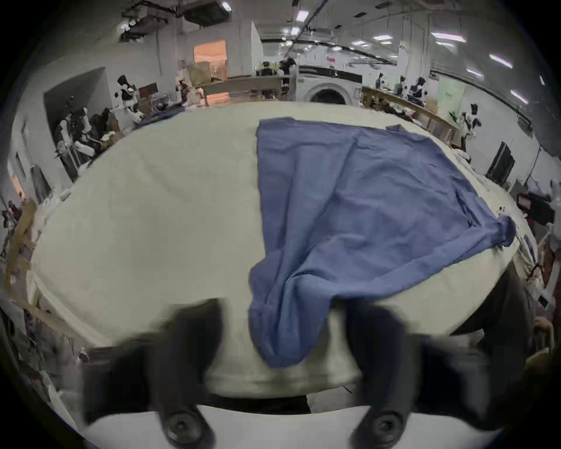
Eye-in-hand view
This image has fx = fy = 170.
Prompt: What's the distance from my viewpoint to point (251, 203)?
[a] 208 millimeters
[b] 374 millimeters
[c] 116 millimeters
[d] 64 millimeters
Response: [a] 208 millimeters

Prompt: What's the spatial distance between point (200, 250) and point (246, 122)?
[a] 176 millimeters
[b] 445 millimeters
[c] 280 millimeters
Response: [b] 445 millimeters

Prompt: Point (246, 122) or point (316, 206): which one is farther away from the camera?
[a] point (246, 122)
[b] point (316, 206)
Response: [a] point (246, 122)

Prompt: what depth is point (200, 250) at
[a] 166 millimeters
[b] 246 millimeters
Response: [a] 166 millimeters

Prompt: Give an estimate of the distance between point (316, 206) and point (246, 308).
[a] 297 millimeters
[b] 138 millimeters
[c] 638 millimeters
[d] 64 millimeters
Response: [b] 138 millimeters

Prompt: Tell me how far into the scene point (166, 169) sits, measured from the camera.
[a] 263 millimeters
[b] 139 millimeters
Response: [a] 263 millimeters

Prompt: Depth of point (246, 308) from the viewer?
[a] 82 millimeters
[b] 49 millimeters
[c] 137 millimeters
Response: [c] 137 millimeters

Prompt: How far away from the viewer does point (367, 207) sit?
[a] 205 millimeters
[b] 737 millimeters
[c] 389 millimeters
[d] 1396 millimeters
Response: [a] 205 millimeters

